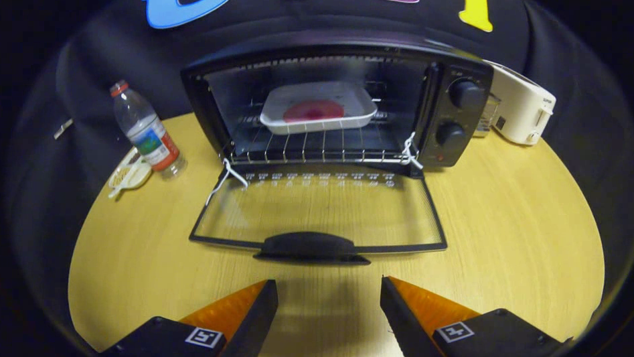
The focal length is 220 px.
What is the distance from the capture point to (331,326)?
169 mm

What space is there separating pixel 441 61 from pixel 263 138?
290mm

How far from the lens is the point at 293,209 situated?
27.3 centimetres

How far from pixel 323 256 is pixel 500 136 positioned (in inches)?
19.06

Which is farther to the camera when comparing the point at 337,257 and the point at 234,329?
the point at 337,257

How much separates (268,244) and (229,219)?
0.08 m

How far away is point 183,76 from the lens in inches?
7.73

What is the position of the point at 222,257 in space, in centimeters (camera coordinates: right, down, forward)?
(-12.1, 11.2, 23.7)

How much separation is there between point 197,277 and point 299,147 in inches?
9.93

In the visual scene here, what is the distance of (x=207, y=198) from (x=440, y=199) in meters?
0.34

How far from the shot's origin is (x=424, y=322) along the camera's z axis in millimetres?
70

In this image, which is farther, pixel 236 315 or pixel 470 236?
pixel 470 236

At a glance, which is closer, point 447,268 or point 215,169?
point 447,268

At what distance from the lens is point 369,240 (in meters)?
0.23

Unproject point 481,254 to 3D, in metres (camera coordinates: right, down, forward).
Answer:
(0.207, 0.107, 0.195)

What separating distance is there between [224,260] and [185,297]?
9.1 cm

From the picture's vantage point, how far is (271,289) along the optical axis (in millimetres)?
127

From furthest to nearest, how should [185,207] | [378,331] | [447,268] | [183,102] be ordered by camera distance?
[183,102] > [185,207] > [447,268] > [378,331]

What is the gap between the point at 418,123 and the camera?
0.777 ft

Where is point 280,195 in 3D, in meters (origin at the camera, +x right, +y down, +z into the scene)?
(-0.050, 0.026, 0.292)

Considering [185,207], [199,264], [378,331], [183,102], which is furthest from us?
[183,102]

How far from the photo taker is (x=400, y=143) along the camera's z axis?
28.0cm

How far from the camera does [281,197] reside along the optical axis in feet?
0.94
